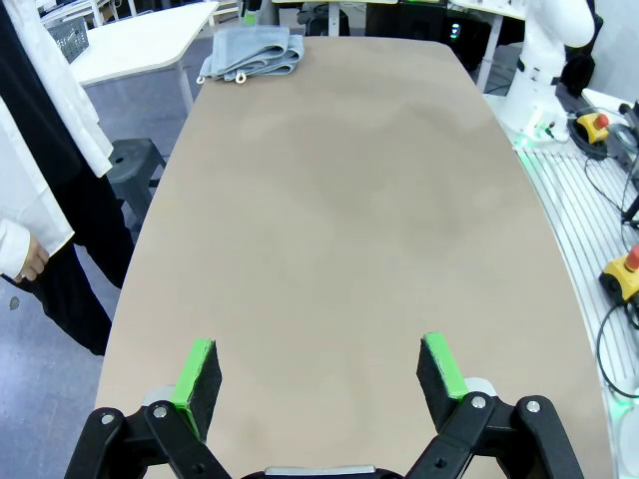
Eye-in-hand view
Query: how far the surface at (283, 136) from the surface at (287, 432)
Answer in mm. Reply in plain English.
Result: Going straight from the surface at (283, 136) to the surface at (287, 432) covers 452 mm.
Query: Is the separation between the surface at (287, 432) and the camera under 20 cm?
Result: No
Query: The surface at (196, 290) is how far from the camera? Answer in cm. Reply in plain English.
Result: The surface at (196, 290) lies at roughly 41.6 cm from the camera.
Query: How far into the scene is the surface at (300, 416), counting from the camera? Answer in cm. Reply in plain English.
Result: In this image, the depth of the surface at (300, 416) is roughly 33.2 cm.
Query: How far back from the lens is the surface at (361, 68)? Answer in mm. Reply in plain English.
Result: In this image, the depth of the surface at (361, 68) is roughly 729 mm.
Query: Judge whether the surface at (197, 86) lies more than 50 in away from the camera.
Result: Yes
